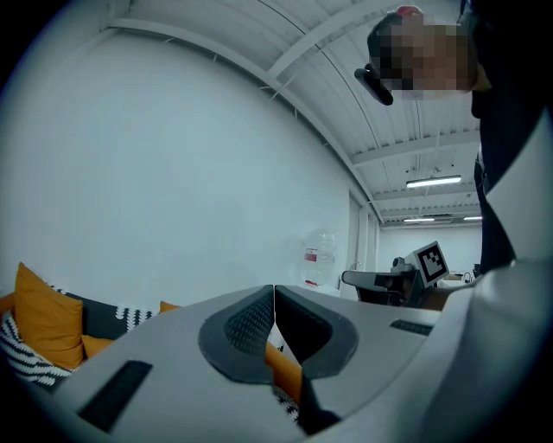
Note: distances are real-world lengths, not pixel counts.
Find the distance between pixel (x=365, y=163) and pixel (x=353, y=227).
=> about 133.1 cm
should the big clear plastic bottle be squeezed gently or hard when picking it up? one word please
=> gently
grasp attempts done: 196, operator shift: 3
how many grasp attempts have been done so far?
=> 196 grasp attempts
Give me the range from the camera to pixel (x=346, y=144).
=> about 162.2 cm
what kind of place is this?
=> a white-walled indoor room with a beamed ceiling
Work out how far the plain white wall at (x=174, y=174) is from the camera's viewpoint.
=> about 55.9 cm
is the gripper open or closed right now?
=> it looks closed or nearly so, with the fingertips about touching.
